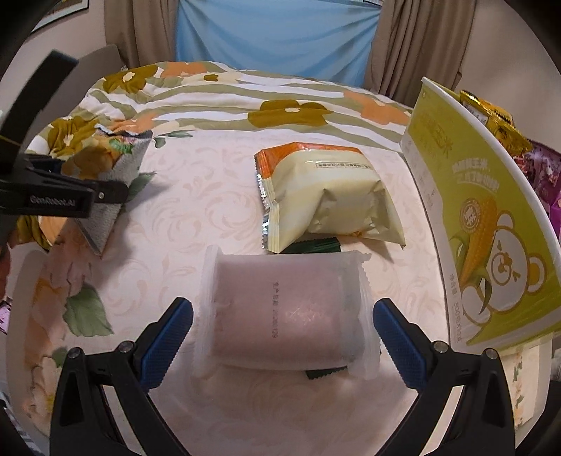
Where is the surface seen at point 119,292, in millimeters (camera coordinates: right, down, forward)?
(-130, 43, 132)

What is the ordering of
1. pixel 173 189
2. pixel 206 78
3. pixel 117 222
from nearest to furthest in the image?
pixel 117 222 → pixel 173 189 → pixel 206 78

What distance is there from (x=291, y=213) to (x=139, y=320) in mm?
133

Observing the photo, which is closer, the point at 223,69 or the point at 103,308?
the point at 103,308

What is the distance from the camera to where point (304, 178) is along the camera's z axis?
0.429 feet

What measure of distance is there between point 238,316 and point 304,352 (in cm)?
3.9

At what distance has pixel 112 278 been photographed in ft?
0.449

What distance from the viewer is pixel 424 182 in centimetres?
20.3

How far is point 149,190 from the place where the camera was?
0.192 meters

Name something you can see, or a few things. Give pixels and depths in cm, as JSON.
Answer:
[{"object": "frosted packet", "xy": [285, 313], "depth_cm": 10.7}, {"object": "bedsheet", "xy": [196, 210], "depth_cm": 18.4}]

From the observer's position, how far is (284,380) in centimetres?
11.6

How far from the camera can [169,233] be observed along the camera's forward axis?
169 mm

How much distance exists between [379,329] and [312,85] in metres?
0.909

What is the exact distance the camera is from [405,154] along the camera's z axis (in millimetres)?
252

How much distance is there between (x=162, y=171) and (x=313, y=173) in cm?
17.7

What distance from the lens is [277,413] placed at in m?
0.105

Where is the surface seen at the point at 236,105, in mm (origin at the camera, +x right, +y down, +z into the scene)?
(-156, -461, 638)

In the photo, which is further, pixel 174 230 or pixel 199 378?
pixel 174 230
